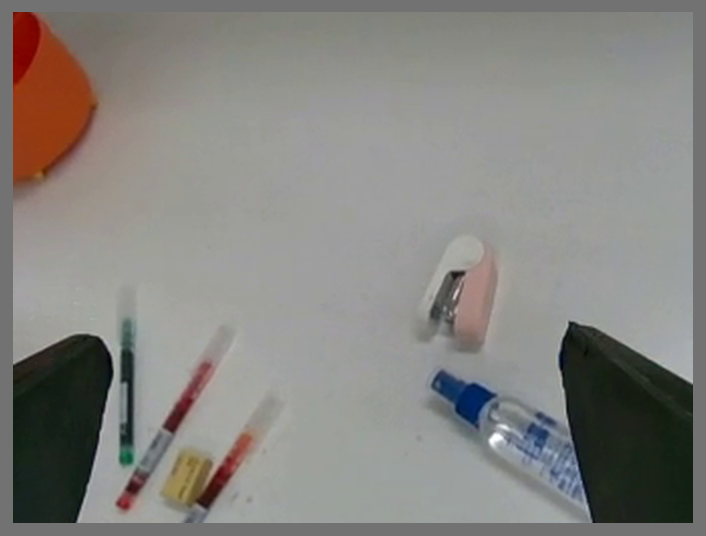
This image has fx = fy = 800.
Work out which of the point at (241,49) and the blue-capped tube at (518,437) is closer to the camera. blue-capped tube at (518,437)
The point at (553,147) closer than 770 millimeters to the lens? yep
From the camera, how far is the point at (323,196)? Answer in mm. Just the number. 608
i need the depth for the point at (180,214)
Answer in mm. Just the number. 650
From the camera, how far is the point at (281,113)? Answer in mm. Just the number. 667
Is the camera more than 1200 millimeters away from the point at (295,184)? nope
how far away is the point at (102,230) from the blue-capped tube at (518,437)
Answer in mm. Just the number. 397
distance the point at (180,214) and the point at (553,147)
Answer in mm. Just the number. 299
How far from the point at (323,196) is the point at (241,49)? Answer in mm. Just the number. 204
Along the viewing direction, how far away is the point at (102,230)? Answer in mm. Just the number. 672
